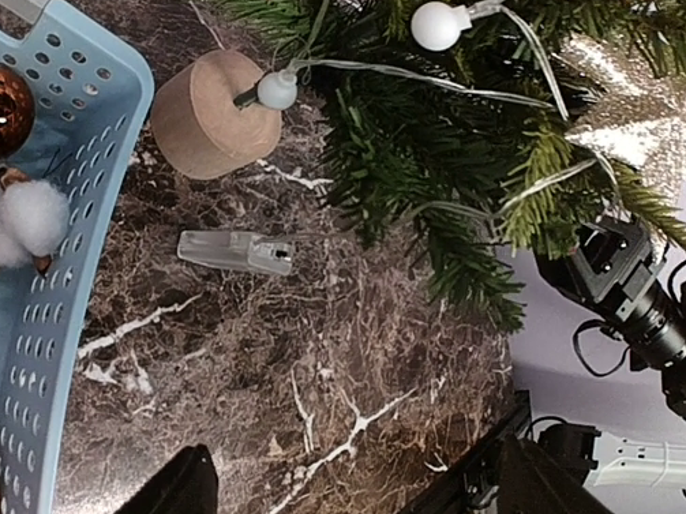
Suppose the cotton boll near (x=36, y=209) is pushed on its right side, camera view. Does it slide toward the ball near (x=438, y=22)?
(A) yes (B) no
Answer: B
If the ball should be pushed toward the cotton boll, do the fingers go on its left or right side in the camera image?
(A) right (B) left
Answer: A
